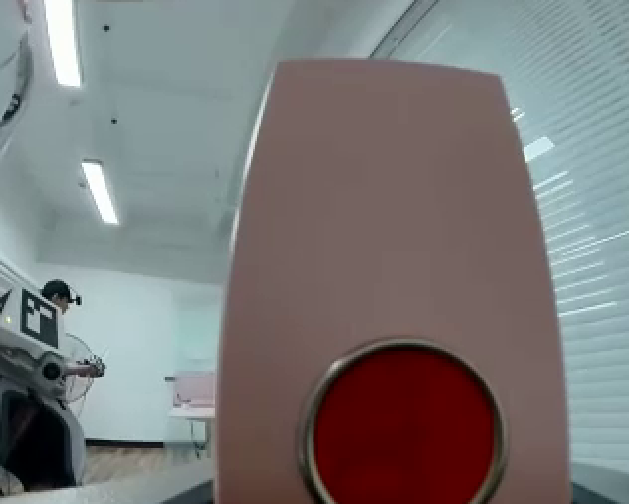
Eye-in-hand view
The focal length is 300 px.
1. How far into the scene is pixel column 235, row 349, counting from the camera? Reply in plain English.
Relative to the camera, pixel column 235, row 349 sits at a depth of 0.070 m.
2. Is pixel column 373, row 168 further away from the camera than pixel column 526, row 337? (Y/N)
Y
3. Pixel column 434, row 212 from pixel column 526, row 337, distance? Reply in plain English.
In the real scene, pixel column 434, row 212 and pixel column 526, row 337 are separated by 0.041 m, point to point.
